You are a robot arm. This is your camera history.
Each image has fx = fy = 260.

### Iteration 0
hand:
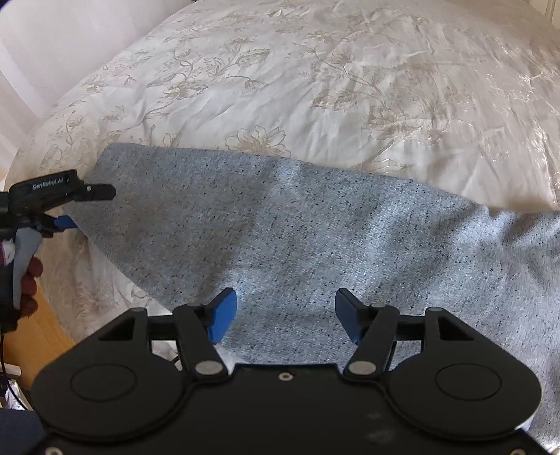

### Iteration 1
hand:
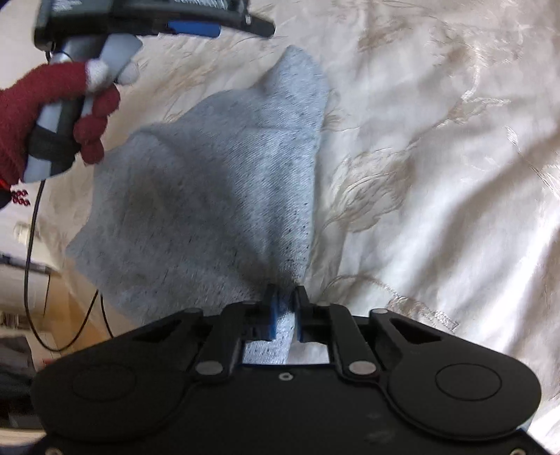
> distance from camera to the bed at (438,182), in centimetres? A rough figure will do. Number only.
16
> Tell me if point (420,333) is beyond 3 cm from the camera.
yes
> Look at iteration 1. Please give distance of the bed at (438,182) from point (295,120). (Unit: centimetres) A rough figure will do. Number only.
11
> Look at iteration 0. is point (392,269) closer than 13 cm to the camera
no
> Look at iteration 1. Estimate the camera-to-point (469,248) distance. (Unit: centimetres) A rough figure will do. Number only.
14
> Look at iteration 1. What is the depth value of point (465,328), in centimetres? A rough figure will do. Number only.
13
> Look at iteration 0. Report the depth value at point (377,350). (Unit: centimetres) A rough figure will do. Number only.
6
